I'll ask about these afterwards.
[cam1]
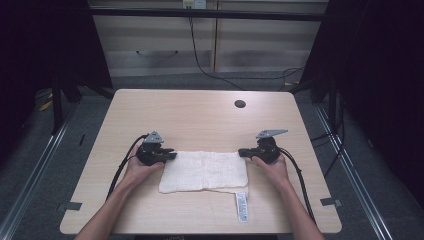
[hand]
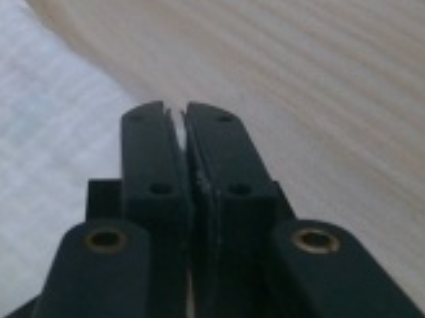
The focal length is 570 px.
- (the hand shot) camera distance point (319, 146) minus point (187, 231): 0.06 m
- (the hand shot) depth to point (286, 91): 0.15 m
